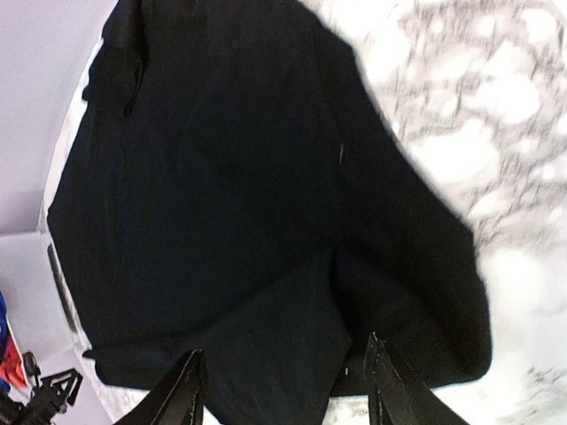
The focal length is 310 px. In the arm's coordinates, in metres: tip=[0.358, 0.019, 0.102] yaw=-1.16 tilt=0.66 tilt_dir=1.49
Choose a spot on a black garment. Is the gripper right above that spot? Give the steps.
Black garment: pixel (243, 217)
Going straight down, the gripper lands at: (364, 282)
Error right in the picture ~ -0.090 m
Error up in the picture ~ 0.028 m
Picture right, in the arm's axes = (cos(yaw), sin(yaw)) = (cos(-1.16), sin(-1.16)) = (0.399, -0.917)
Picture up, in the arm's axes = (-sin(yaw), cos(yaw)) = (0.917, 0.399)
Move = error right * picture right + error up * picture up = -0.090 * (0.399, -0.917) + 0.028 * (0.917, 0.399) = (-0.010, 0.094) m
Target = tip + move = (0.358, 0.019) + (-0.010, 0.094) = (0.348, 0.113) m
Length of the move = sqrt((-0.010)**2 + 0.094**2) = 0.095 m
Lined up (within 0.02 m)? 0.095 >= 0.02, so no
